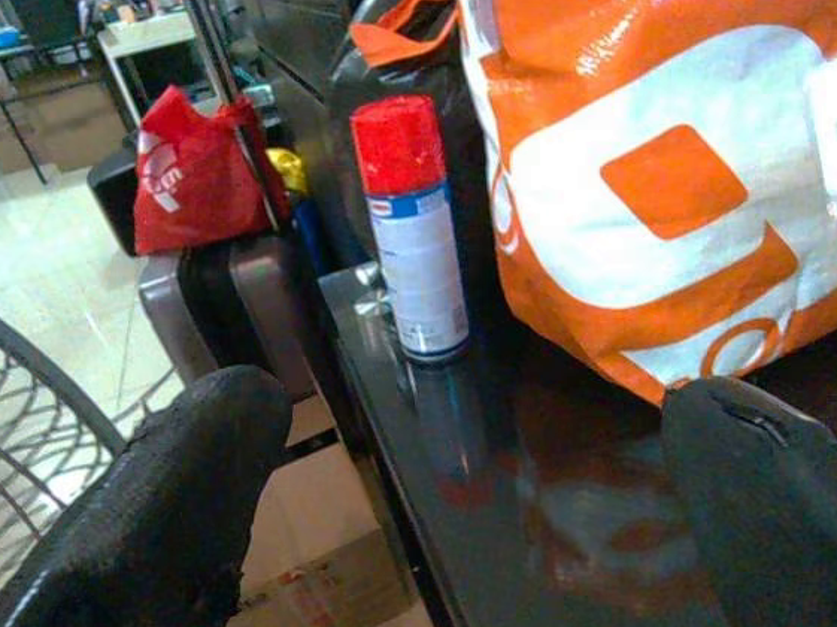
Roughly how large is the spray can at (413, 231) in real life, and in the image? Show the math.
Actual span: about 20.1 cm
Edges: (389, 97), (437, 357)
Span in the image = sqrt((437 - 389)^2 + (357 - 97)^2) = 264 px
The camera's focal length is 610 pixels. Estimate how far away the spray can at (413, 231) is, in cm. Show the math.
Distance = focal length * actual span / span in the image = 610 * 20.1 / 264 = 46.4 cm
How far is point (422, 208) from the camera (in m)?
0.43
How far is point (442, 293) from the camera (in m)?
0.47
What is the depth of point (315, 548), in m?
0.86
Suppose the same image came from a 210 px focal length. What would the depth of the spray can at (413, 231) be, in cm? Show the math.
Distance = focal length * actual span / span in the image = 210 * 20.1 / 264 = 16.0 cm
